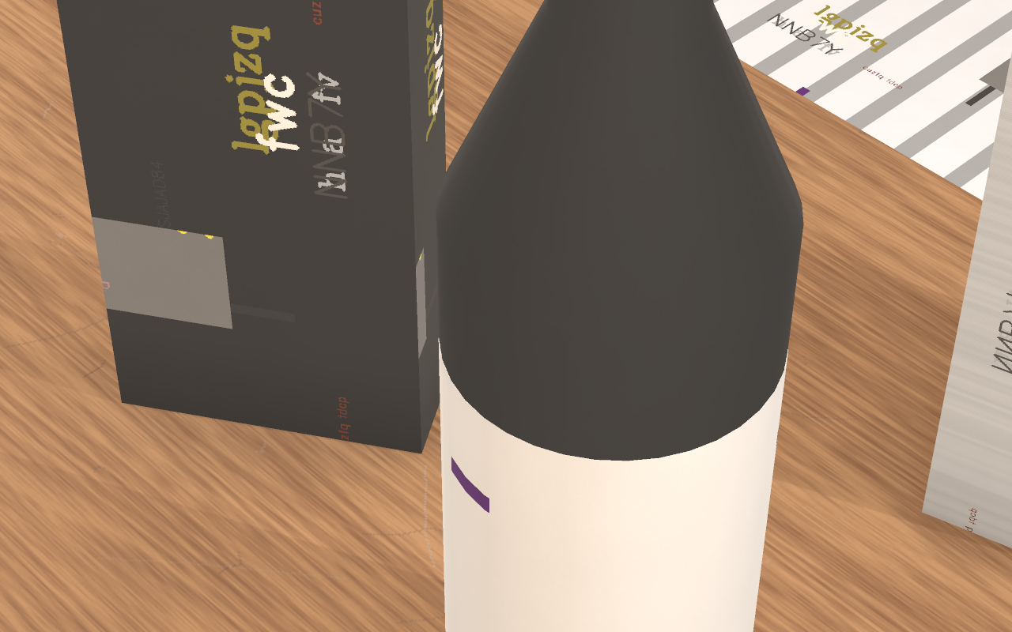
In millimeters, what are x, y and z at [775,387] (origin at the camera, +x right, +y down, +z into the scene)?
(57, 15, 476)

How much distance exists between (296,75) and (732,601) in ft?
0.59

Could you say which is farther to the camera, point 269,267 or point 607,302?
point 269,267

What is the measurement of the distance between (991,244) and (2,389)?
11.94 inches

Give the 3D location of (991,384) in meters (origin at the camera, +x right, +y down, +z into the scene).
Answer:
(0.132, 0.019, 0.606)

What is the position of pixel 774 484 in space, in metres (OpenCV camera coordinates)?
(0.079, 0.050, 0.659)

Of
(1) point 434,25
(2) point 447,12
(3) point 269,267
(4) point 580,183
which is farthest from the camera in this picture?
(2) point 447,12

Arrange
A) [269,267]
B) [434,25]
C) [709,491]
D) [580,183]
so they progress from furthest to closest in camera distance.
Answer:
[269,267] → [434,25] → [709,491] → [580,183]

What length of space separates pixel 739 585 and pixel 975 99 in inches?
54.89

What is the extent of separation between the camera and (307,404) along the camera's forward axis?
66.3cm

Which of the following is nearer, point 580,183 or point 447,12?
point 580,183

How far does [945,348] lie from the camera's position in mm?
701

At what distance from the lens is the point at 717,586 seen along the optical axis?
50.1 cm

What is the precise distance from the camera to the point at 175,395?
674mm

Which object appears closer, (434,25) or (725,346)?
(725,346)

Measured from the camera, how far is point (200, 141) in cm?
60.2

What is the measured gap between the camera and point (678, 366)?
1.457 feet

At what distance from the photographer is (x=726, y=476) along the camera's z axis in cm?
47.6

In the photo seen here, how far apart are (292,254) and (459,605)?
0.14m

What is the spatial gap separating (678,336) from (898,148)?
1.39 metres

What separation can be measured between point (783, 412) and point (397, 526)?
125 millimetres

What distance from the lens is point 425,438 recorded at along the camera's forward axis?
0.67 meters

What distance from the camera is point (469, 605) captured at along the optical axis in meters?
0.52
